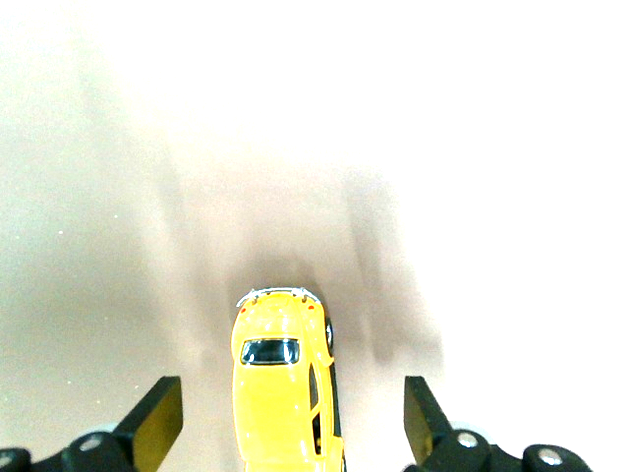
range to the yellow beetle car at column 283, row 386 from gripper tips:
0.3 inches
